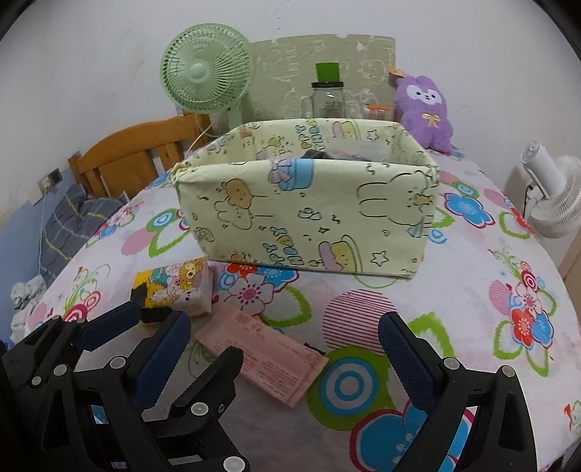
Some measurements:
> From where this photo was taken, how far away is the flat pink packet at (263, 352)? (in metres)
0.135 metres
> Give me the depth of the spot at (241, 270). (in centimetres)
20.8 centimetres
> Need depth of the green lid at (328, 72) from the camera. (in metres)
0.411 metres
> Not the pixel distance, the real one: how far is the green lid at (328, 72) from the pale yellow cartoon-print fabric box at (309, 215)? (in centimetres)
42.9 centimetres
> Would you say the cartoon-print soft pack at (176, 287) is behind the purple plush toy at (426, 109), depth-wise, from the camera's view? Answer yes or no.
no
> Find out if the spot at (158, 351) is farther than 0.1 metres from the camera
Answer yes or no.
no
